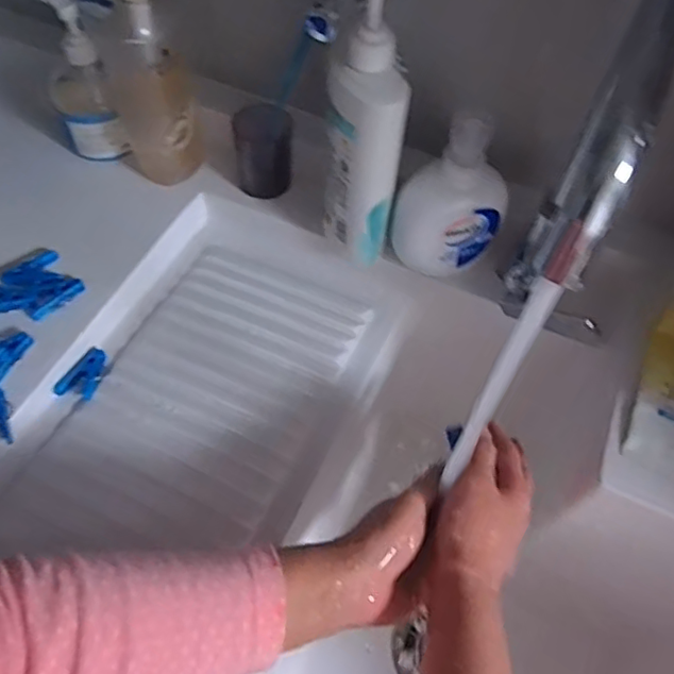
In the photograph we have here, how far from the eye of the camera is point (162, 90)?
0.589 metres

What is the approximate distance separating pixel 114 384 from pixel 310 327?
193 mm

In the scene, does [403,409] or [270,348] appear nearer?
[270,348]

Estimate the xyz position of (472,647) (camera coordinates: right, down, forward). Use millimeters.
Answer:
(80, 183, 374)

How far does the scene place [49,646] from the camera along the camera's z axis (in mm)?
308

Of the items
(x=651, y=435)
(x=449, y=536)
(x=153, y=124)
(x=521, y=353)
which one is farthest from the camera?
(x=153, y=124)

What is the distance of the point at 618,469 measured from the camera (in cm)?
48.7

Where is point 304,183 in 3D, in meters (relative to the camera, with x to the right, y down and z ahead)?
(-0.037, -0.175, 0.695)

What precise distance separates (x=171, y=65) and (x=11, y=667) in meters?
0.489

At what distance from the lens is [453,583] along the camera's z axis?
0.397m

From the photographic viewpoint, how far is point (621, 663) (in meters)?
0.669

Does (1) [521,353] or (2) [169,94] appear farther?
(2) [169,94]

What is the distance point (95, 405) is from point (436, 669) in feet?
1.165

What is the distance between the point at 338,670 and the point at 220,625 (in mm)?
320

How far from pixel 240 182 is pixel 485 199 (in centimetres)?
28.6

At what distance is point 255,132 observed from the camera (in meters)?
0.644

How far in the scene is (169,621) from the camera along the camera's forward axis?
340mm

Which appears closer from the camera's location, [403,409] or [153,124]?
[153,124]

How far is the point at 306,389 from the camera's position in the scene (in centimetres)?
58.1

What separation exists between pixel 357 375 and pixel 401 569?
21.7 cm

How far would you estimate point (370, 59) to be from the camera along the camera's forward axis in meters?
0.463

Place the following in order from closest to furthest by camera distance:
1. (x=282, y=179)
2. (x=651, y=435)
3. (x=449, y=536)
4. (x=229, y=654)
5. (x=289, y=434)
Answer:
(x=229, y=654) → (x=449, y=536) → (x=651, y=435) → (x=289, y=434) → (x=282, y=179)

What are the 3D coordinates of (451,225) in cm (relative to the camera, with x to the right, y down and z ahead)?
(10.4, -10.1, 55.8)
